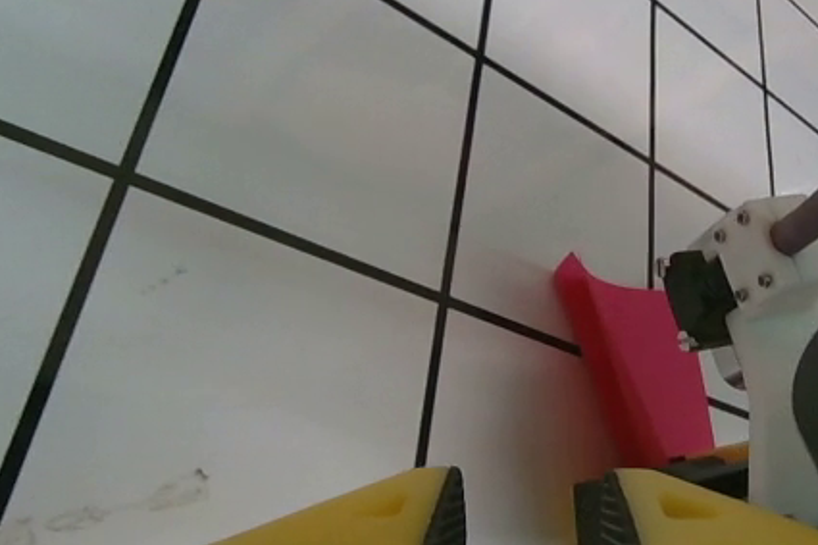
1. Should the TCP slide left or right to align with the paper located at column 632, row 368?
Right
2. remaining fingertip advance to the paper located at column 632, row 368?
15.9 cm
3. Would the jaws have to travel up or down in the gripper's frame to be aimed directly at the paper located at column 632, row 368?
Down
